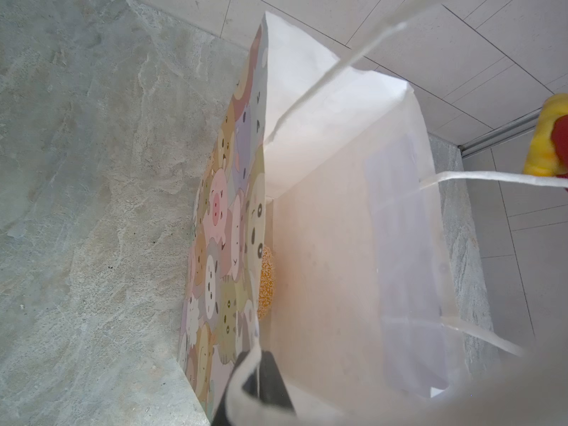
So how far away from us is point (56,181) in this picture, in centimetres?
26.3 cm.
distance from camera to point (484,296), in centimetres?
69.0 cm.
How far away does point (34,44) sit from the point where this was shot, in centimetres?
28.6 cm.
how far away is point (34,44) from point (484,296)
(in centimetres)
103.4 cm.
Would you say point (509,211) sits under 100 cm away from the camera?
Yes.
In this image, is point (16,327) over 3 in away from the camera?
Yes.
